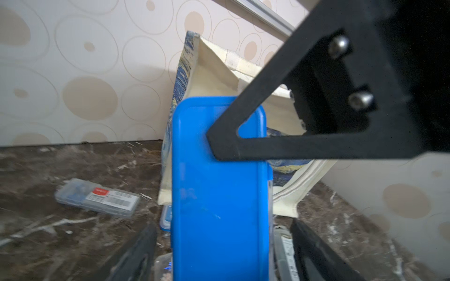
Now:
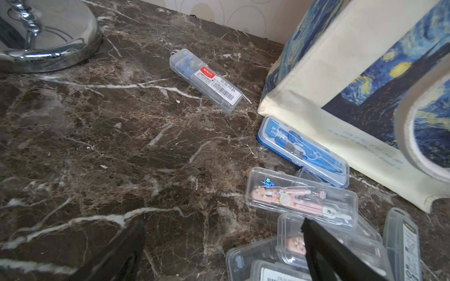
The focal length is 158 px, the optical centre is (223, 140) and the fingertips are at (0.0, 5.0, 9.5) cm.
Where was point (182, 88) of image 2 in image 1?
[74, 215]
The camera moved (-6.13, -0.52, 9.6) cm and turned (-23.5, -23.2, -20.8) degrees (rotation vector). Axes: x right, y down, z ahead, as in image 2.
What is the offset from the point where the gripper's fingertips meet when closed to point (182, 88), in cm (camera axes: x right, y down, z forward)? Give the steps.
Match in image 1: (74, 215)
Lens distortion: small, but non-square pixels can throw off triangulation
Depth by eye ≈ 24.9 cm
Right of the camera ≈ -6.4 cm
Down from the camera ≈ -7.7 cm
Offset = (right, down, depth) - fingertips = (-6.4, -7.7, 24.9) - (0.0, 5.0, 9.5) = (-6.4, -12.7, 15.4) cm
Would closing now pinch that exact spot? no
